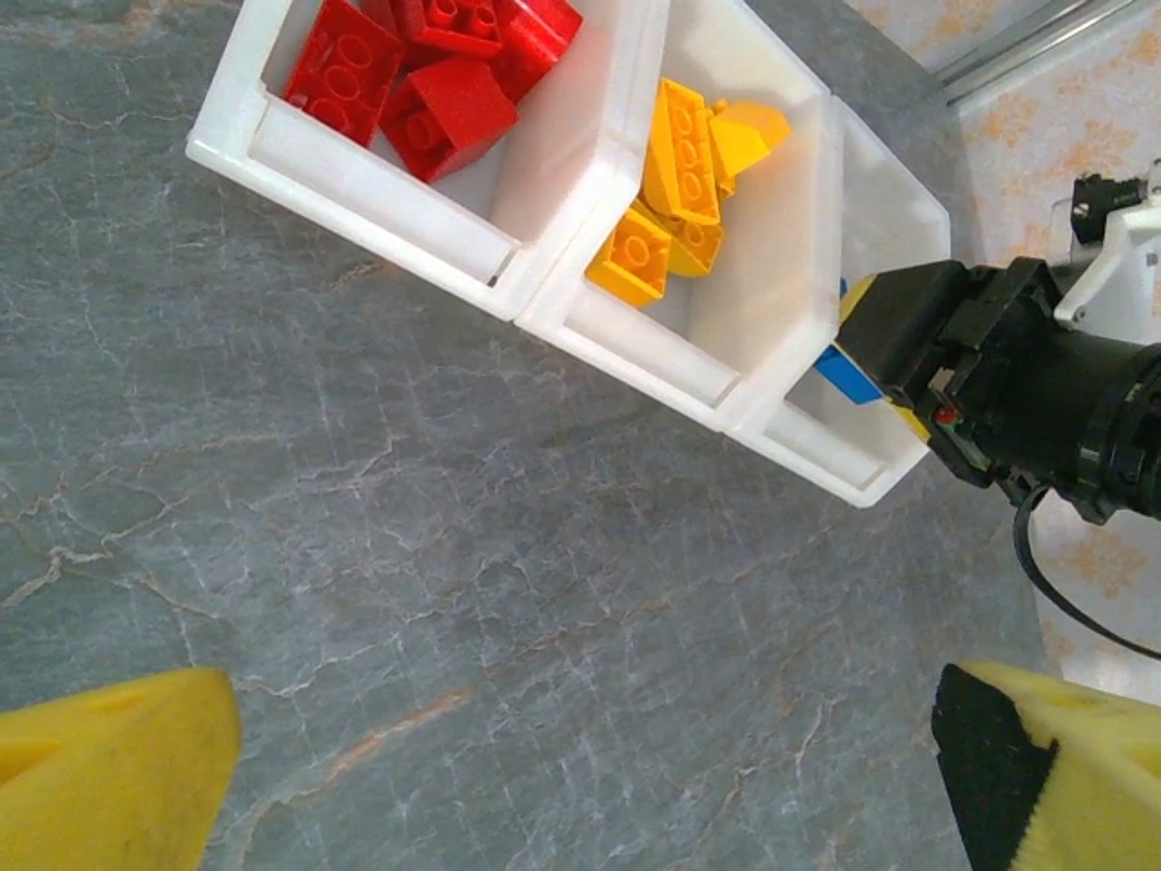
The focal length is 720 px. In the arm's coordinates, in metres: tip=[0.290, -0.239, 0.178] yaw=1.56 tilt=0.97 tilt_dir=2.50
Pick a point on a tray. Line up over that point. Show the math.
Tray: at (599, 164)
Going straight down, the gripper lands at: (237, 667)
Gap right in the picture ~ 0.077 m
Gap up in the picture ~ 0.166 m
Picture right, in the arm's axes = (cos(yaw), sin(yaw)) = (cos(1.56), sin(1.56)) = (0.011, 1.000)
Picture up, in the arm's axes = (-sin(yaw), cos(yaw)) = (-1.000, 0.011)
Move = gap right * picture right + gap up * picture up = 0.077 * (0.011, 1.000) + 0.166 * (-1.000, 0.011) = (-0.165, 0.079) m
New position = tip + move = (0.290, -0.239) + (-0.165, 0.079) = (0.125, -0.160) m
Distance to move = sqrt((-0.165)**2 + 0.079**2) = 0.183 m
Already lined up (within 0.02 m)? 0.183 >= 0.02, so no
